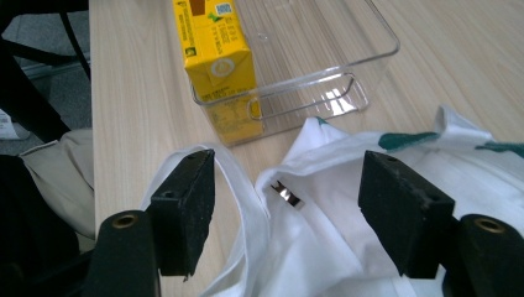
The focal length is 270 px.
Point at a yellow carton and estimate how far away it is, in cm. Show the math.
Position in the image: (215, 47)
Opposite edges: (188, 74), (252, 62)
Span in pixels = sqrt((252 - 188)^2 + (74 - 62)^2) = 65 px
Physical span ≈ 4.0 cm
Distance from the camera = focal length * physical span / span in pixels = 270 * 4.0 / 65 = 16.6 cm
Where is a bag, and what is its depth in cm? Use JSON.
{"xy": [308, 251], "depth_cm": 18.6}
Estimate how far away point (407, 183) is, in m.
0.074
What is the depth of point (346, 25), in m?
0.315
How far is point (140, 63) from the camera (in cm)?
31.5
